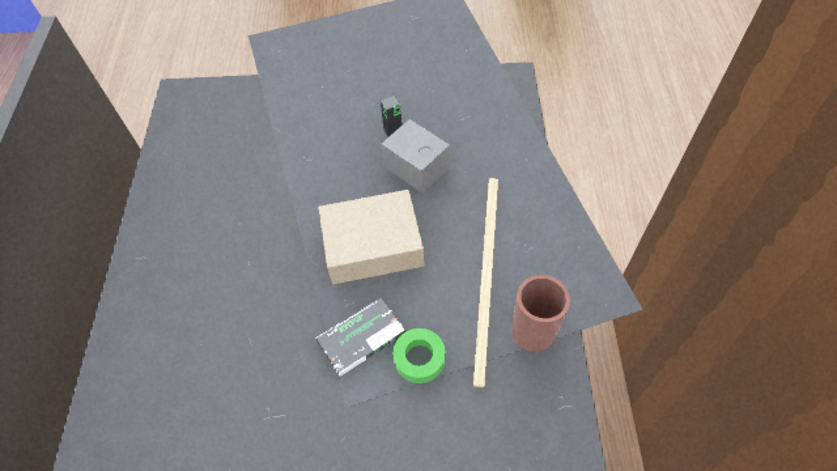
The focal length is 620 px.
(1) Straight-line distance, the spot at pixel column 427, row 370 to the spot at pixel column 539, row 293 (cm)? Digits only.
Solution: 15.2
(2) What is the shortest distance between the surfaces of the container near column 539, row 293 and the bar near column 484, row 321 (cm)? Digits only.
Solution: 2.8
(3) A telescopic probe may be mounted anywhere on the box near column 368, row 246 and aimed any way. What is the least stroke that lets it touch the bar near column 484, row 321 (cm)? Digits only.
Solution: 7.3
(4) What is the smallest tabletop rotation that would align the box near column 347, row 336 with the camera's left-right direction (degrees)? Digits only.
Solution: 35
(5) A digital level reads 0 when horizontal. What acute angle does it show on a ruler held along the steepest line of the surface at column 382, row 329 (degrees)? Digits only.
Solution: 0
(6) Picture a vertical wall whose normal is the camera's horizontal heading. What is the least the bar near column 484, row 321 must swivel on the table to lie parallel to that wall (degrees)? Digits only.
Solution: 83
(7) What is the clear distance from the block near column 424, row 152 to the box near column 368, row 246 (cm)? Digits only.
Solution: 3.0
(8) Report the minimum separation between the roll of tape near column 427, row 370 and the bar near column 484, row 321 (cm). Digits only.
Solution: 3.5
